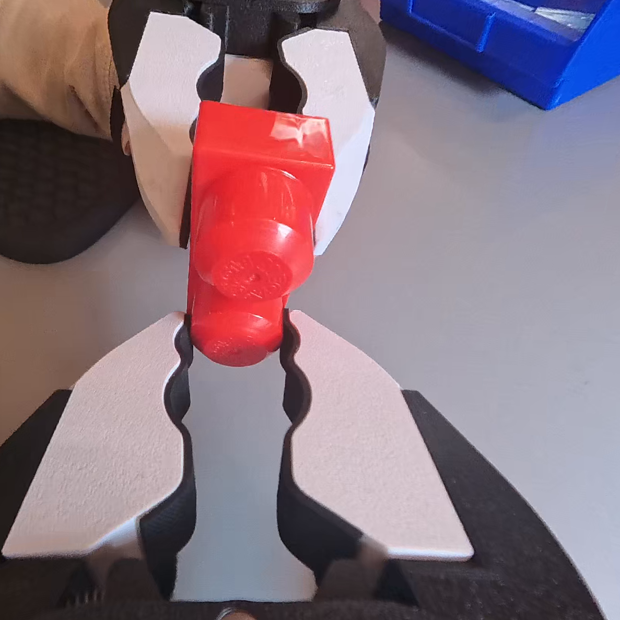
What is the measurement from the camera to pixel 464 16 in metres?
0.334

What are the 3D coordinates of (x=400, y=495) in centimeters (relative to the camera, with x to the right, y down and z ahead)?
(1.5, 3.1, 7.2)

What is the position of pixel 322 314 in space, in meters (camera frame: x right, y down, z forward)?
(0.004, 0.004, 0.240)

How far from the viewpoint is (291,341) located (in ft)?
0.380

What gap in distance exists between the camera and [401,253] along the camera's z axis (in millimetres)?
266

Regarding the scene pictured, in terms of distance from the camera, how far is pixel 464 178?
0.303 m

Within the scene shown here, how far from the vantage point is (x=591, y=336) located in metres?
0.236

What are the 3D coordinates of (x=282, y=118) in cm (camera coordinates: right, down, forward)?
(-0.7, -4.3, 10.1)

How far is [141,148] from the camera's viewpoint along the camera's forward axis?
11.9 cm

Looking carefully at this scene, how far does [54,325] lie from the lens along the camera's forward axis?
0.231 m

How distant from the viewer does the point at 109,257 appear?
26.2 centimetres

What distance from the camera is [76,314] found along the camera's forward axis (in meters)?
0.236
